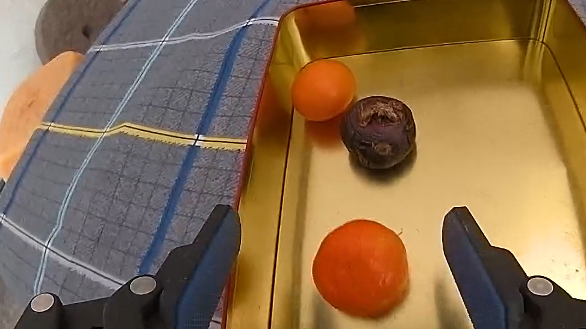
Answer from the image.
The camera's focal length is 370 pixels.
For the gold tin tray at 530,133 to come late in a sideways sweep across the picture, which side should the sweep start on, left or right?
Answer: left
In a 1x2 grid whose cells are indexed by decreasing x, which cell contains the gold tin tray at 530,133, column 1 or column 0?
Answer: column 0
